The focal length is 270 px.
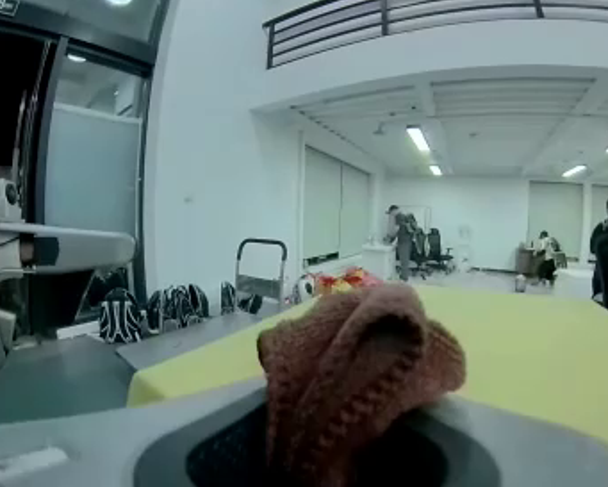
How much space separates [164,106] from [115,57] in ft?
2.545

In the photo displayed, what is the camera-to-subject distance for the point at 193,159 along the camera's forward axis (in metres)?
2.628

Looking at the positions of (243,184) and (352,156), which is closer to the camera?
(243,184)

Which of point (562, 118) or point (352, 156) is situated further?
point (352, 156)

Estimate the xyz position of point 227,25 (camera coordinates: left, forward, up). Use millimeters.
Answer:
(937, 2614, 2546)

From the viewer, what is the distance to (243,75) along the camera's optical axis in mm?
2952

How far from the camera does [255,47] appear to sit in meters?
3.014

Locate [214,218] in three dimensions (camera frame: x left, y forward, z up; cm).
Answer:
(99.6, 294.2, 27.6)

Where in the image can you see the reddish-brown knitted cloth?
(355,361)

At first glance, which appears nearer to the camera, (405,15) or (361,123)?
(405,15)

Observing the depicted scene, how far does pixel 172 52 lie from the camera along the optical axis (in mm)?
2198

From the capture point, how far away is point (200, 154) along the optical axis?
2686mm

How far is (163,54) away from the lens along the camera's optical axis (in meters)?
2.208

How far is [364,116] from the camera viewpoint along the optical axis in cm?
383.2

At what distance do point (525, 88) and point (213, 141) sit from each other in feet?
11.744

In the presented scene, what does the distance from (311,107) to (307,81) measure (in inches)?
38.83

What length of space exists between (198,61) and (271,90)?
902 mm

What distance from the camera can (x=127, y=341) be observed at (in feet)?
6.630
